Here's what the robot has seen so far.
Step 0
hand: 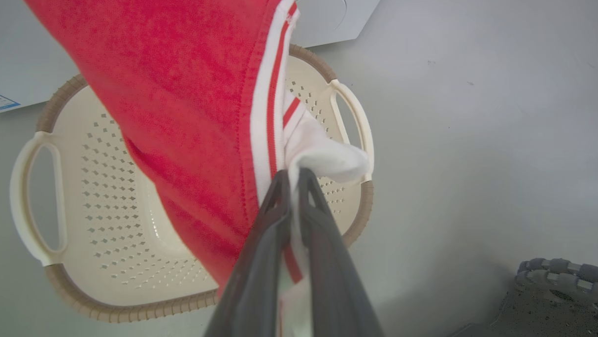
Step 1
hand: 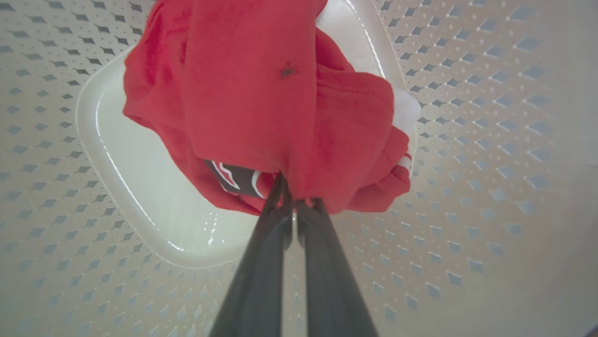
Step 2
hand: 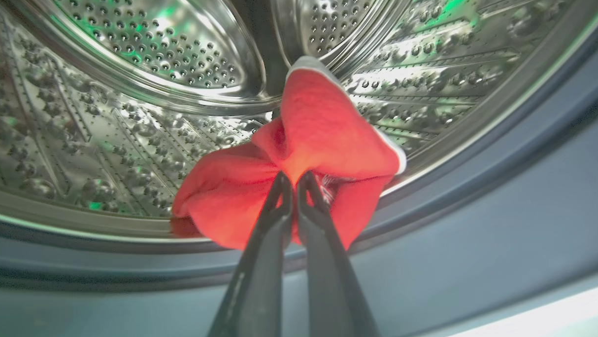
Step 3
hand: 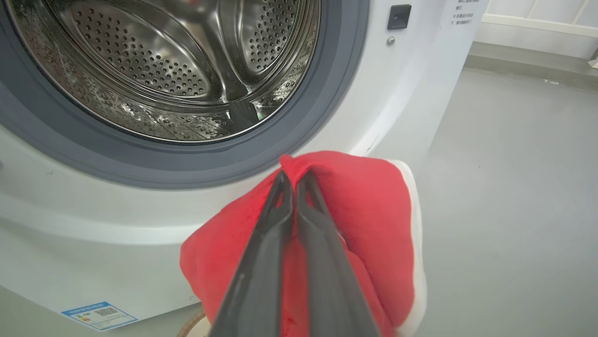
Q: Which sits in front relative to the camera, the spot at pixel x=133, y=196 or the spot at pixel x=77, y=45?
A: spot at pixel x=133, y=196
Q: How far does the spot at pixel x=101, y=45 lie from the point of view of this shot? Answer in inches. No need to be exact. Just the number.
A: 19
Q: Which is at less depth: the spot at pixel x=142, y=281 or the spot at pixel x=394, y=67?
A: spot at pixel x=394, y=67
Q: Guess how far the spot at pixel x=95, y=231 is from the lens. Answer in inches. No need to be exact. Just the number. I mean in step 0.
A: 9
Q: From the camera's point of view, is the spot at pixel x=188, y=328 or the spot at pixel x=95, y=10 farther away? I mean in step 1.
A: spot at pixel x=188, y=328
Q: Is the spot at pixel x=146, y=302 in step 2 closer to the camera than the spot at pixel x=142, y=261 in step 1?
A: Yes
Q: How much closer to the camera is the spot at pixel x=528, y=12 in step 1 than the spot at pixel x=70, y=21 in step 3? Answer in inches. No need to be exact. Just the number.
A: 14
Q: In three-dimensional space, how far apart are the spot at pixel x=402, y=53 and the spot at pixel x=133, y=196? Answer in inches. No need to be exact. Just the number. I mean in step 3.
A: 14
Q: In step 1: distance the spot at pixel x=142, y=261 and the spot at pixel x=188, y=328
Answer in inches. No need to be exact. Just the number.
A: 3
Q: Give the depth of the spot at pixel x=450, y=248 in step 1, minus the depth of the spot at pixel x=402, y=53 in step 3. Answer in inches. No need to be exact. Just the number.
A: -5
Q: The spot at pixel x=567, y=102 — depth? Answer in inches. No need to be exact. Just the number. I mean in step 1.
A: 4
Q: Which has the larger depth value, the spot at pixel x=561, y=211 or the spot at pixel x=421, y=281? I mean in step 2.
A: spot at pixel x=421, y=281
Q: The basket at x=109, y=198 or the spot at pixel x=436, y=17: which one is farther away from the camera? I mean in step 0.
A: spot at pixel x=436, y=17
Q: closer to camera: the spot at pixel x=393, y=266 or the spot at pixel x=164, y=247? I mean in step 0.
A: spot at pixel x=164, y=247
